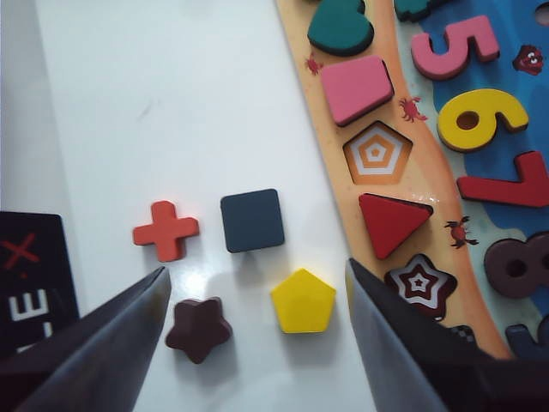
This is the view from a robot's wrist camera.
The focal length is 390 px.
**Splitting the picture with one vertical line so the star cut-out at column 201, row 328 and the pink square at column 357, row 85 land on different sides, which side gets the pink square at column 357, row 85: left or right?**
Right

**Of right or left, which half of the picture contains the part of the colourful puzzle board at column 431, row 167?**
Right

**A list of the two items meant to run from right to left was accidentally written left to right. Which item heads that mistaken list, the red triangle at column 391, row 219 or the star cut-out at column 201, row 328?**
The star cut-out

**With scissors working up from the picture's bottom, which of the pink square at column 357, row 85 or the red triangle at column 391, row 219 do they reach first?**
The red triangle

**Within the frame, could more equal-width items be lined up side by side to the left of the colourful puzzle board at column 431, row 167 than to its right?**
Yes

